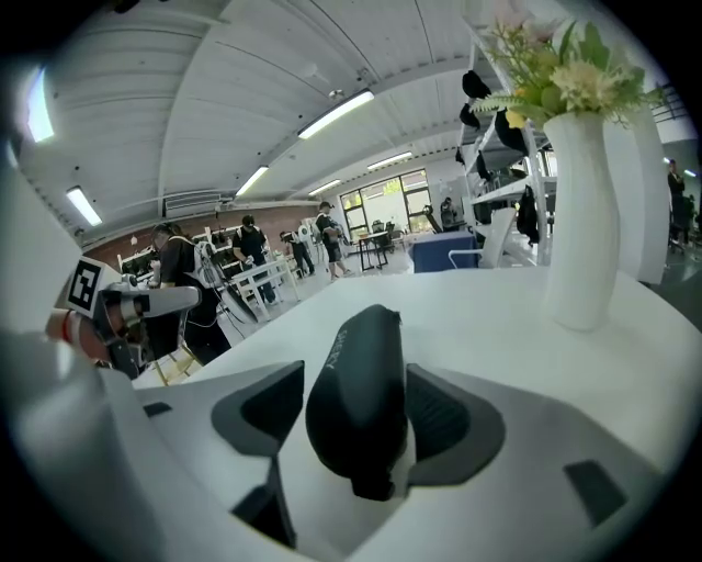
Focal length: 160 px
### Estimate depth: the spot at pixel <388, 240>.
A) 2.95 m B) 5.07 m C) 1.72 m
B

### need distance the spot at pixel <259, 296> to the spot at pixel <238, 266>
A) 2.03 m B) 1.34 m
A

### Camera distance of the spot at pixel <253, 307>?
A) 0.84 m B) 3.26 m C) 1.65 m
B

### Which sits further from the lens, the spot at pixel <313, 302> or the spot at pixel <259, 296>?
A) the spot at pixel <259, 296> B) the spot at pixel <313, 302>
A

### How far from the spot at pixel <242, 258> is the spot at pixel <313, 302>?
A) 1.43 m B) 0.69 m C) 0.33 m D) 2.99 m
D

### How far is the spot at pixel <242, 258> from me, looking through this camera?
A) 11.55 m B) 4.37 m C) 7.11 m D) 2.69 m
D

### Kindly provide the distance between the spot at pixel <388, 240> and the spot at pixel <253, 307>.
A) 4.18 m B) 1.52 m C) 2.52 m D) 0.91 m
A

